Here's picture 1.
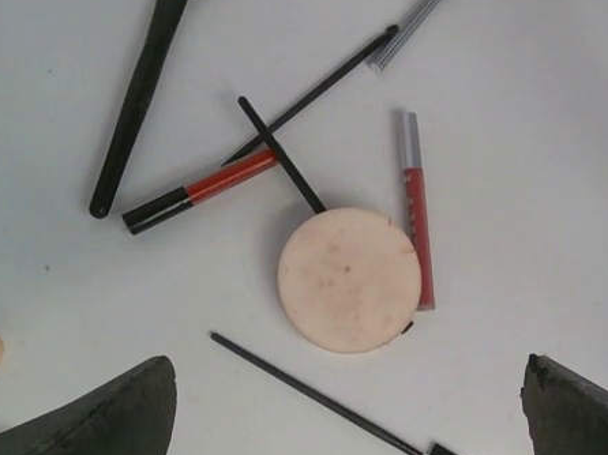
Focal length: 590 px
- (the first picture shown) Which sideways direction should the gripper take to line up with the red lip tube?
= right
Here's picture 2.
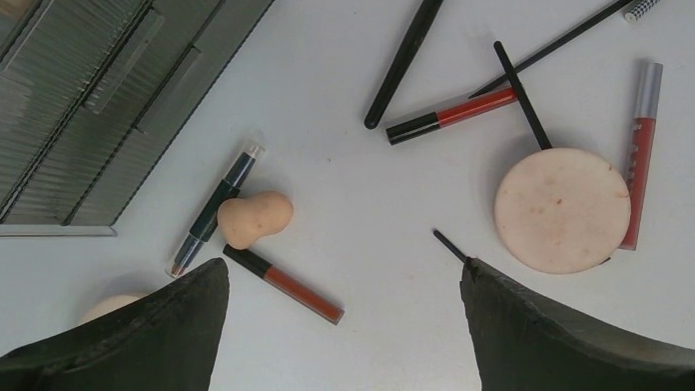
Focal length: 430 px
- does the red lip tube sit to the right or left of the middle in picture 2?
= right
